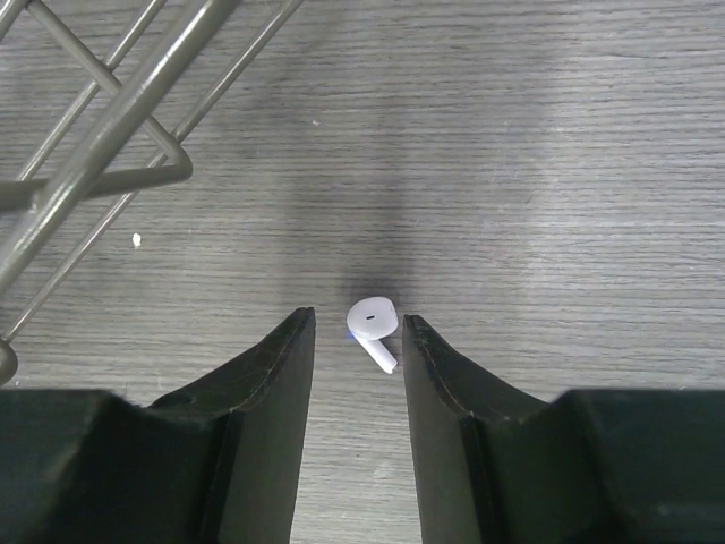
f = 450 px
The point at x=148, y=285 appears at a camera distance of 17 centimetres.
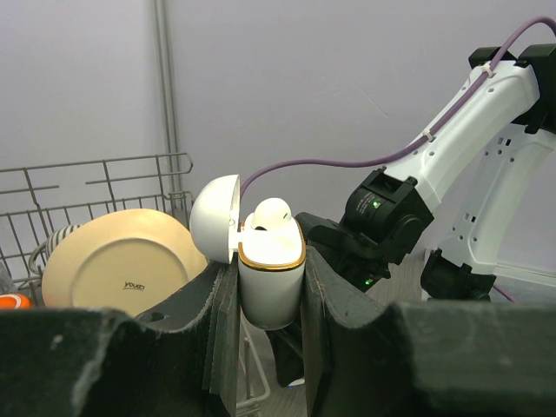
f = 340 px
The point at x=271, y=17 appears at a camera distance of 76 centimetres.
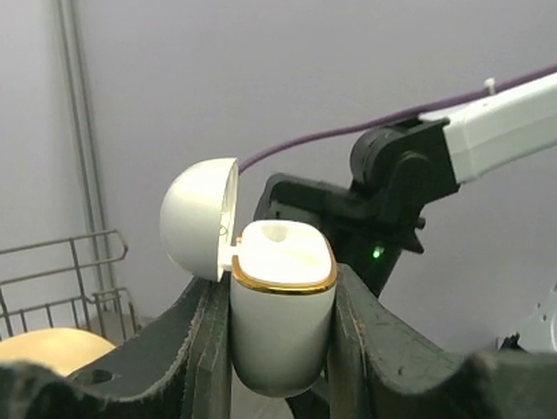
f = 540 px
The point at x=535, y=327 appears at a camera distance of 49 centimetres.
